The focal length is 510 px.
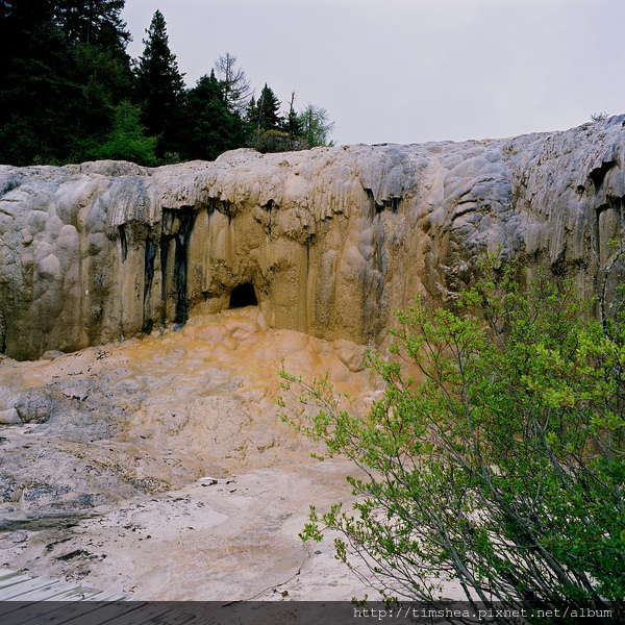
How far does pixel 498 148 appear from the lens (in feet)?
26.1

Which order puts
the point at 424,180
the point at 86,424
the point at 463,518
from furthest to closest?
the point at 424,180 > the point at 86,424 > the point at 463,518

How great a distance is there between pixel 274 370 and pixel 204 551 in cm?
465

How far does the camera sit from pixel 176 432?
732 cm

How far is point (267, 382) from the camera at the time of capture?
832cm

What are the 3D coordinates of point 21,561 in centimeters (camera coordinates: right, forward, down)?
(-217, 377, 186)

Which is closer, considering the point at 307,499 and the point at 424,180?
the point at 307,499

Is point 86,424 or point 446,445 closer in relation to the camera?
point 446,445

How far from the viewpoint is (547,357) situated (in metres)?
1.90

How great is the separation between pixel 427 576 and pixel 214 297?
755 cm

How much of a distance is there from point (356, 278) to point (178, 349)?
3.44 m

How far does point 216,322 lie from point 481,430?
723 cm

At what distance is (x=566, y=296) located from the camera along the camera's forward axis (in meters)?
3.06

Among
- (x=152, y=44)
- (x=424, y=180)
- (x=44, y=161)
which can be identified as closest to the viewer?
(x=424, y=180)

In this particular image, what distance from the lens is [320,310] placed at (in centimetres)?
904

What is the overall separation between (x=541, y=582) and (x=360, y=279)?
22.2 feet

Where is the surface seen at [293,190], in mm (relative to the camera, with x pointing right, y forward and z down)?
(-349, 9156, -2217)

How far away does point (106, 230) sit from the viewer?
31.6 ft

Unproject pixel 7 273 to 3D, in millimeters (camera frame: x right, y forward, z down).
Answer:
(-5735, 9516, -735)

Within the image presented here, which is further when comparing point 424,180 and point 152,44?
point 152,44

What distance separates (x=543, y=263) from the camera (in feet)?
21.4

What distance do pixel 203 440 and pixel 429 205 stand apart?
5.00 meters

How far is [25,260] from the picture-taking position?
9.52m
